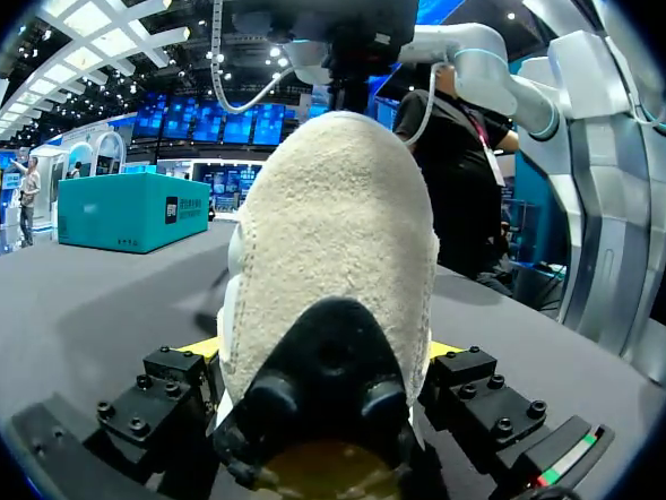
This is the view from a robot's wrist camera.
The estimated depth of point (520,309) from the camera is 26.0 cm.
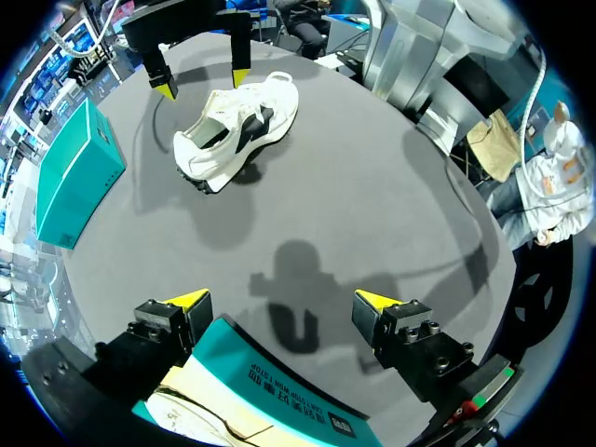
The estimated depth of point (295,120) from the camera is 37.8 cm.
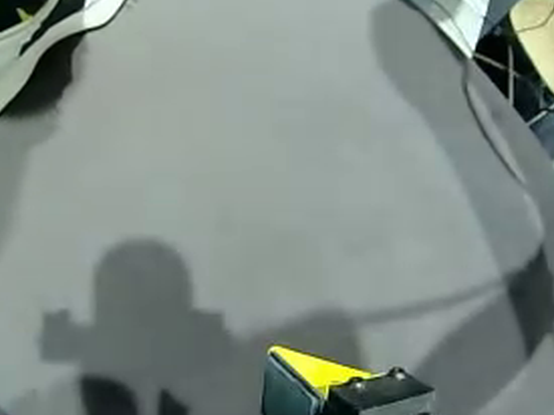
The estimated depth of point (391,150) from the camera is 40.2 cm.
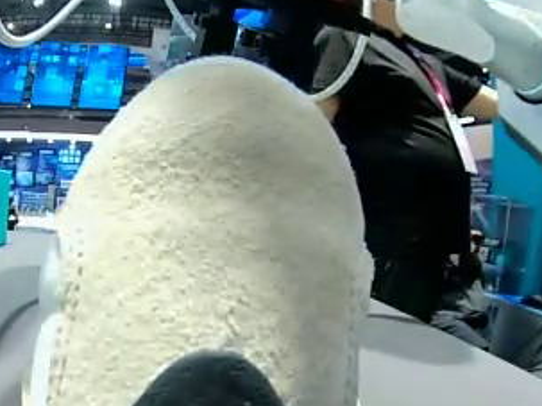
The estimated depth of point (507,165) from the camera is 202.6 cm.
